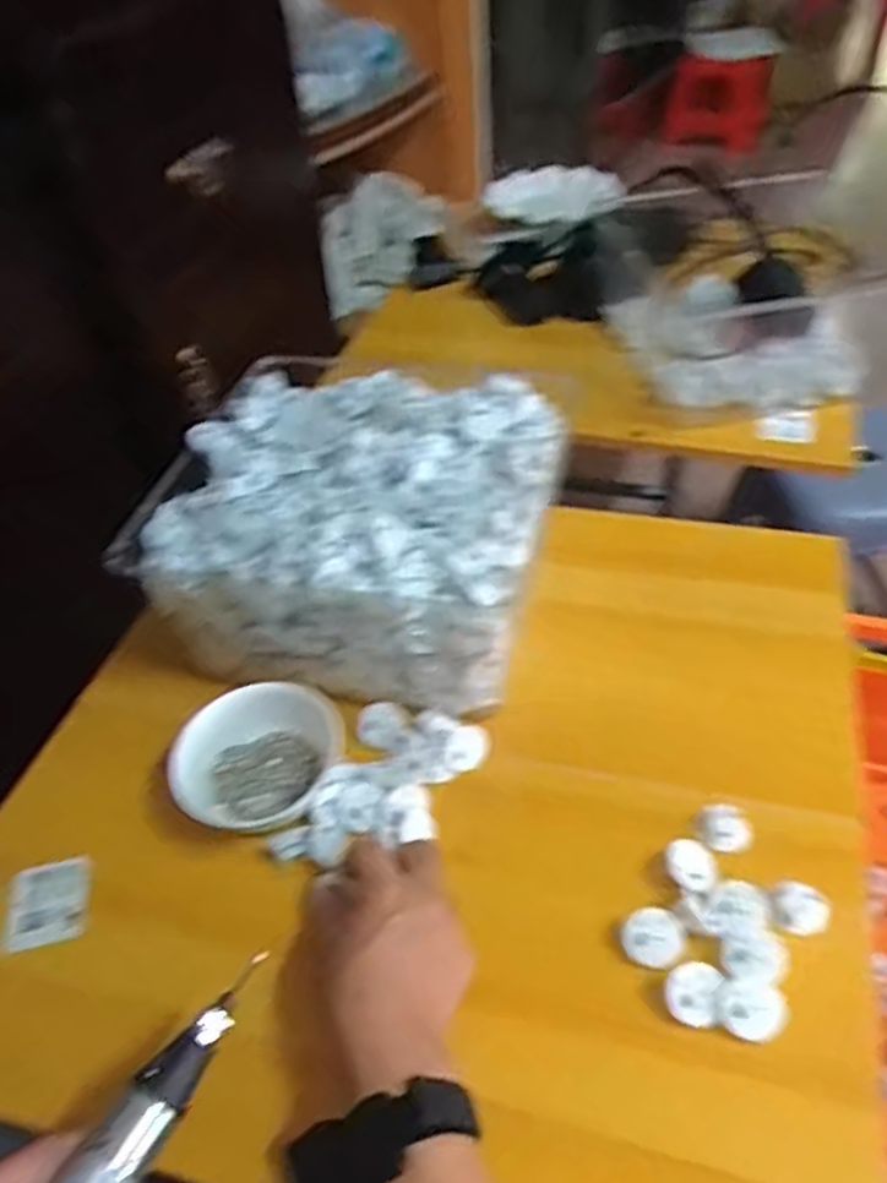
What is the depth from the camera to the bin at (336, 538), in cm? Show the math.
Edge pixels: (114, 538), (541, 535)
Physical size across the line of sight ~ 36.3 cm
Apparent size = sqrt((541 - 114)**2 + (538 - 535)**2) = 427 px
Focal length ~ 850 px
Distance = focal length * physical size / apparent size = 850 * 36.3 / 427 = 72.3 cm
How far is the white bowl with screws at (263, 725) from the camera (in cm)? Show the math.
Edge pixels: (166, 756), (343, 755)
Physical size across the line of sight ~ 13.0 cm
Apparent size = sqrt((343 - 166)**2 + (756 - 755)**2) = 177 px
Distance = focal length * physical size / apparent size = 850 * 13.0 / 177 = 62.4 cm
